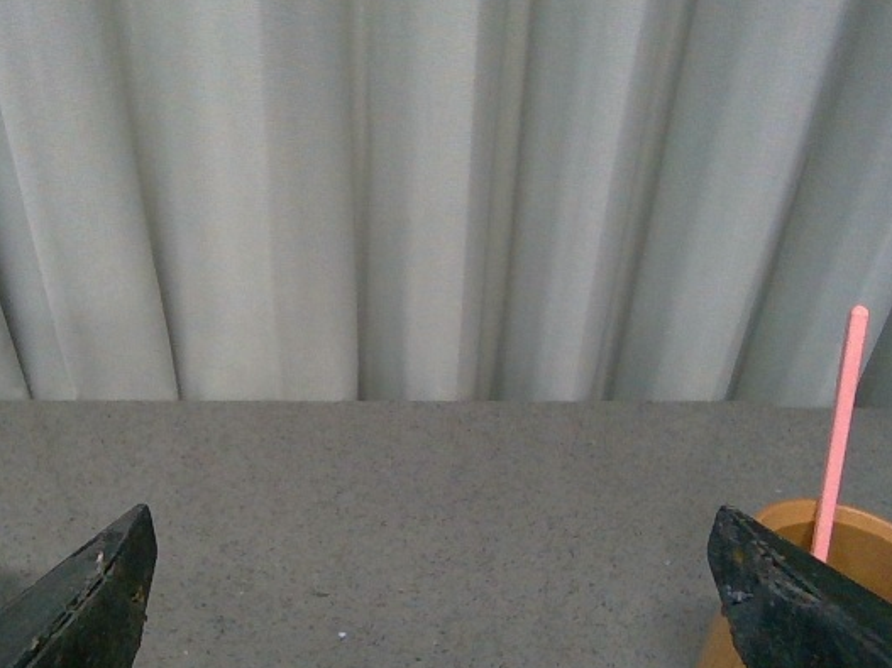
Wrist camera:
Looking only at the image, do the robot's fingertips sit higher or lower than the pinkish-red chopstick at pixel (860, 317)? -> Lower.
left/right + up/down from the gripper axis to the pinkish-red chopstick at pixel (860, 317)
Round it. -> Right: 23 centimetres / down: 7 centimetres.
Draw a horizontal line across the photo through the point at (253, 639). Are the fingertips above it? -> Yes.
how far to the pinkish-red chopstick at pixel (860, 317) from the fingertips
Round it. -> Roughly 32 centimetres.
